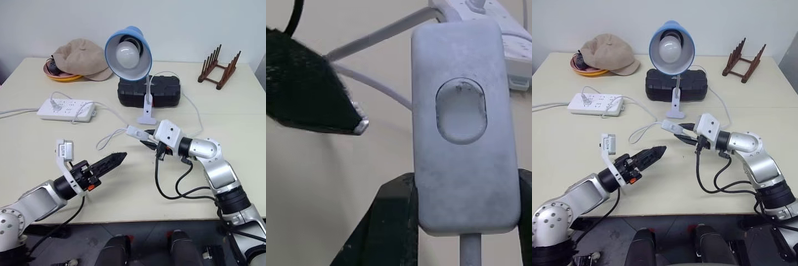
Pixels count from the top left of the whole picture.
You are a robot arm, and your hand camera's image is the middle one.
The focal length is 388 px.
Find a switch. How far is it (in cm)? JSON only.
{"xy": [457, 124], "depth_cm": 9.3}
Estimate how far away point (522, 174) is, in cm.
9.4
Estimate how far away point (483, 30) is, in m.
0.10
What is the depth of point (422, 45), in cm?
9.8
